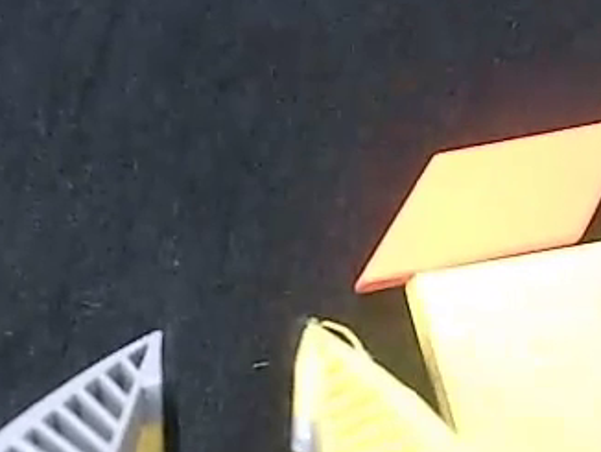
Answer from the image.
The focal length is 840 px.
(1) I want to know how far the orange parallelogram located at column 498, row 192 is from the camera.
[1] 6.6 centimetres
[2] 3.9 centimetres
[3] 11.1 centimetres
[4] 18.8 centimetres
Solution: [4]
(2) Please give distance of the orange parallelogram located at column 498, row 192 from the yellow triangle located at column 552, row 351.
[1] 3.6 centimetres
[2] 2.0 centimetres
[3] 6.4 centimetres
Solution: [1]
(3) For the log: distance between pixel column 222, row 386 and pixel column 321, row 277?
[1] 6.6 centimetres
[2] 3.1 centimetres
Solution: [2]
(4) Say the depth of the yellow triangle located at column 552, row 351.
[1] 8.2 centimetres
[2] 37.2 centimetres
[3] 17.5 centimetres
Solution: [3]
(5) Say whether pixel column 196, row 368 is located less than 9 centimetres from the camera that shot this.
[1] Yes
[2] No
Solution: [2]
